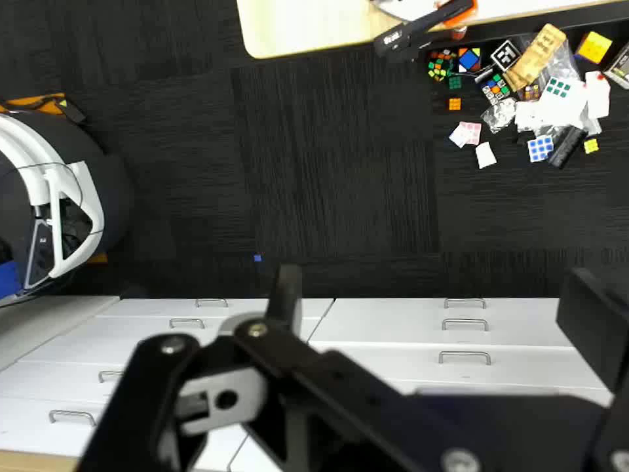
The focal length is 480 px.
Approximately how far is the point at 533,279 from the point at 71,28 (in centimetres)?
171.0

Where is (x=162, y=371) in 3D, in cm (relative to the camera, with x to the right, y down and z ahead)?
(-3.1, 2.8, 10.0)

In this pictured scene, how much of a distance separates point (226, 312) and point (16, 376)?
55.6cm

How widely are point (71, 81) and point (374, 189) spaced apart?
43.91 inches

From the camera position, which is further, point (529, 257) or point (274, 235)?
point (274, 235)

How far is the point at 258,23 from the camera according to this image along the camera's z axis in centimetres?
59.1

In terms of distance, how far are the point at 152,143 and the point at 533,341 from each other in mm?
1348

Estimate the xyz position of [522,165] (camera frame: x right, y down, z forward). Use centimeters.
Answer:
(60.3, -20.4, 136.3)

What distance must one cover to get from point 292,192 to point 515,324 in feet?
2.613

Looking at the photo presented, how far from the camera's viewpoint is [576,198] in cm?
134.8

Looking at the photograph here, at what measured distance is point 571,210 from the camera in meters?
1.360

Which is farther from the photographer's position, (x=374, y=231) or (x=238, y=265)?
(x=238, y=265)

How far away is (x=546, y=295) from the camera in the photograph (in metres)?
1.446

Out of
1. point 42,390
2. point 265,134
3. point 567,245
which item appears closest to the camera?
point 42,390

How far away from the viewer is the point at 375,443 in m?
0.075

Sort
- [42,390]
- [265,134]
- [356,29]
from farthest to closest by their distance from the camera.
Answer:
[265,134]
[42,390]
[356,29]

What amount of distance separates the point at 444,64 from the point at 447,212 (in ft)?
1.420

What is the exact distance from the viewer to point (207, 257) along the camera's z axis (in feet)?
5.783

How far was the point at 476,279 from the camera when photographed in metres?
1.496

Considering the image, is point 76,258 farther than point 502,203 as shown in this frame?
Yes

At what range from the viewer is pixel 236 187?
164.9 centimetres

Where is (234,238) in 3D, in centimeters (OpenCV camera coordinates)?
(-28.1, 1.1, 170.9)

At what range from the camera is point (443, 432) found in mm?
74
